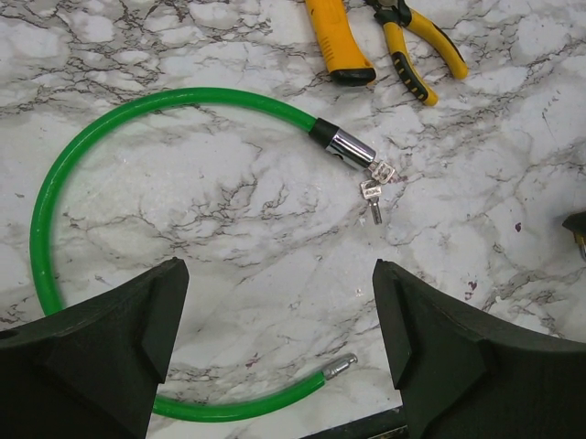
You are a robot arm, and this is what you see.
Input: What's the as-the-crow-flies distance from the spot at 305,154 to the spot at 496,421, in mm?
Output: Around 266 mm.
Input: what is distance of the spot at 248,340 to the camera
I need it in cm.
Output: 29.7 cm.
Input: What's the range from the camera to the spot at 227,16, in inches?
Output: Roughly 11.7 in from the viewpoint.
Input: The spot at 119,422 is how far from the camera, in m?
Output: Approximately 0.092 m.
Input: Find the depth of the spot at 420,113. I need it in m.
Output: I'd estimate 0.338 m.
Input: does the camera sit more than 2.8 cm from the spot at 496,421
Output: Yes.
